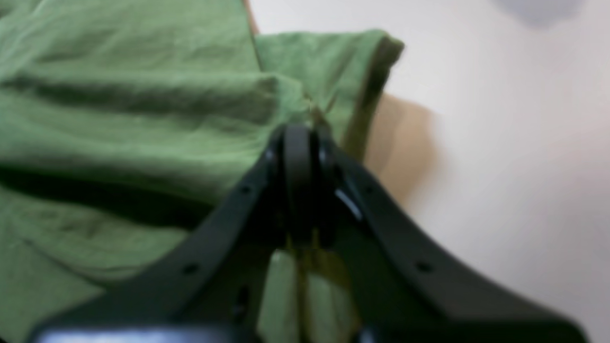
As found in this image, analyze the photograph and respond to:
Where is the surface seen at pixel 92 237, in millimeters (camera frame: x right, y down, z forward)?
(-107, 34, 148)

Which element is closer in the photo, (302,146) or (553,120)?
(302,146)

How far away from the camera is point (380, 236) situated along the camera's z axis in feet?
0.21

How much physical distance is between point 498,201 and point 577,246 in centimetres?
4.6

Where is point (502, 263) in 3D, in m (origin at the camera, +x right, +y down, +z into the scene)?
(0.101, 0.047, 0.146)

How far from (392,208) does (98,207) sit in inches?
5.93

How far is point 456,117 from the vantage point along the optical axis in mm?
165

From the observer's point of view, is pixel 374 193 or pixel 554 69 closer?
pixel 374 193

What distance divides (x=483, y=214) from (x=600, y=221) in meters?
0.06

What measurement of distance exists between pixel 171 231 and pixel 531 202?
19.0cm

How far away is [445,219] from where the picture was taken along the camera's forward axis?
15.2 centimetres

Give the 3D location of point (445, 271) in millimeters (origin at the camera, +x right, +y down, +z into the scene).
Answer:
(27, 19, 56)

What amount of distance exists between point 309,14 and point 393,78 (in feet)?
0.22

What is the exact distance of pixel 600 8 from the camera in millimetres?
181

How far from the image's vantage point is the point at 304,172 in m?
0.09

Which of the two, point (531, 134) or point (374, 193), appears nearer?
point (374, 193)

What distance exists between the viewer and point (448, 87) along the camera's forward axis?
0.556 feet

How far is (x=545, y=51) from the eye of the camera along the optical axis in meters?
0.17

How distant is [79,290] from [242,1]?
18.6 cm

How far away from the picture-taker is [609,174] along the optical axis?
15.6cm

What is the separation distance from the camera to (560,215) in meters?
0.15
